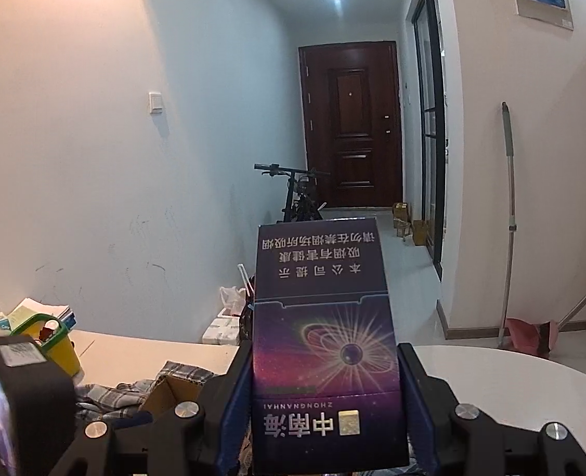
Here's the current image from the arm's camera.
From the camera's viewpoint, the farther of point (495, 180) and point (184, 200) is point (184, 200).
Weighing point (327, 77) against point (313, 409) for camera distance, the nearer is point (313, 409).
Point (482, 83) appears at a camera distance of 107 centimetres.
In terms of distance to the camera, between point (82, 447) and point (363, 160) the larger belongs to point (363, 160).
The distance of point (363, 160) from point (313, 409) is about 405 centimetres.
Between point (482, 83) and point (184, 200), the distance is 144 centimetres.
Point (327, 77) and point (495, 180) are 308 centimetres apart.
